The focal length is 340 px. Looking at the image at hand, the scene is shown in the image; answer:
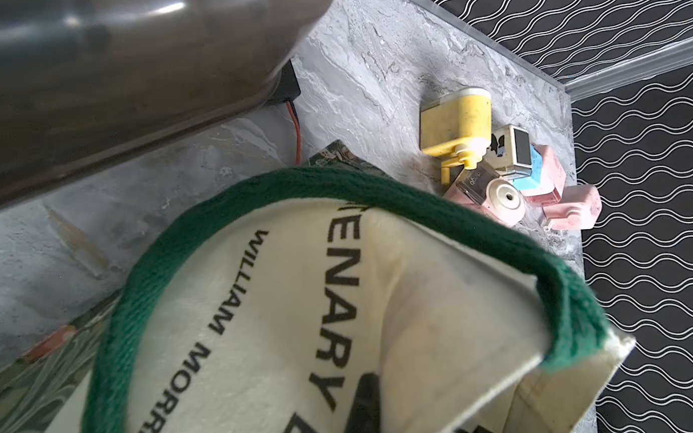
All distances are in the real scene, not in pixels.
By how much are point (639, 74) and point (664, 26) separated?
126mm

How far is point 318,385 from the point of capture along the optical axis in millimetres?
112

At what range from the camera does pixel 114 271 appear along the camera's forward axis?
9.78 inches

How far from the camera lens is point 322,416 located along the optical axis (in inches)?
4.23

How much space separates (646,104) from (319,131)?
718 millimetres

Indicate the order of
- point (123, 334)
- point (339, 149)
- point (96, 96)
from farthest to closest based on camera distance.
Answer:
1. point (339, 149)
2. point (123, 334)
3. point (96, 96)

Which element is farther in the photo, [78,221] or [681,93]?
[681,93]

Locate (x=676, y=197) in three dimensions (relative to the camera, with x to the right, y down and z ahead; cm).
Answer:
(64.2, -3.4, 57.2)

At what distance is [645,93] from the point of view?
0.616 meters

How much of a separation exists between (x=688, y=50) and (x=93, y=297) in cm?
92.4

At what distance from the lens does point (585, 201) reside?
525mm

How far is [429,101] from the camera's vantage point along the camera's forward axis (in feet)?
1.430

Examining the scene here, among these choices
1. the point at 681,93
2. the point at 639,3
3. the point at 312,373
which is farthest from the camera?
the point at 681,93

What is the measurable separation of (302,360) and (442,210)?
0.223 ft

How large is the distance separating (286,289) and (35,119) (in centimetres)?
8.2

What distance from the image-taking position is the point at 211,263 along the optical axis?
0.503ft

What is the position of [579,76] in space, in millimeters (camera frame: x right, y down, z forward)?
(522, -294, 685)

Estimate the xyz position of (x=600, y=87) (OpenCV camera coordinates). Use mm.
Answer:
(571, -271, 681)

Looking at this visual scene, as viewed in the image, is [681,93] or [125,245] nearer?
[125,245]

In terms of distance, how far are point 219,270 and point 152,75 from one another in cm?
7.7

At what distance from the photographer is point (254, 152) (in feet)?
0.998

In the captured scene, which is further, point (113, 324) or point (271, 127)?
point (271, 127)

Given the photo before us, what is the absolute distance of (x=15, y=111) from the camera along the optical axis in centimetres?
8.4
